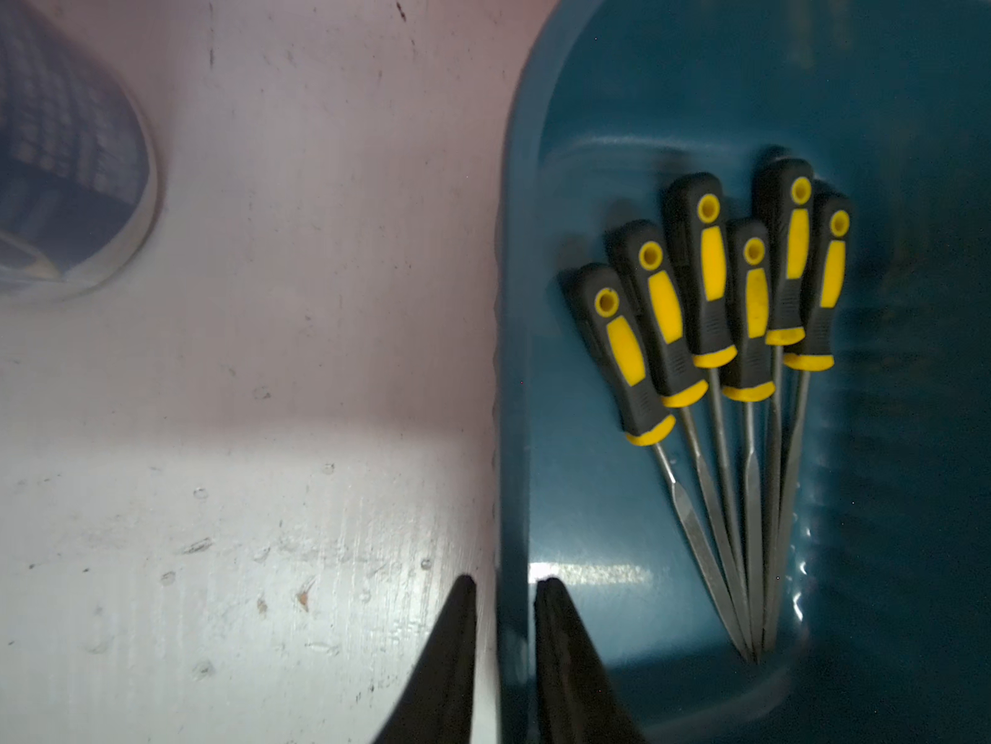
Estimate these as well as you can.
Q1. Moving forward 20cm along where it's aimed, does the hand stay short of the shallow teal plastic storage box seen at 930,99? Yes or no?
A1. No.

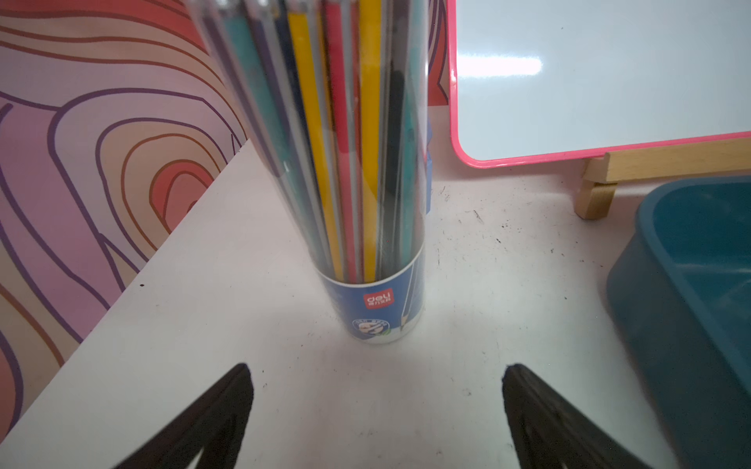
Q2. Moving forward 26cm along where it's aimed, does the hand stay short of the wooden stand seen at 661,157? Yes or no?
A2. No.

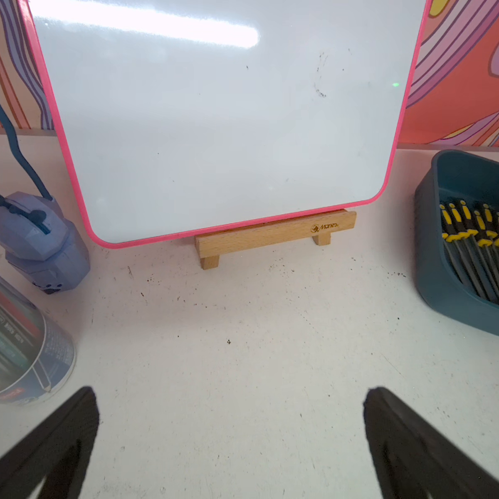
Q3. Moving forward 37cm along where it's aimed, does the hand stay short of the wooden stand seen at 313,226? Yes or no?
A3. No.

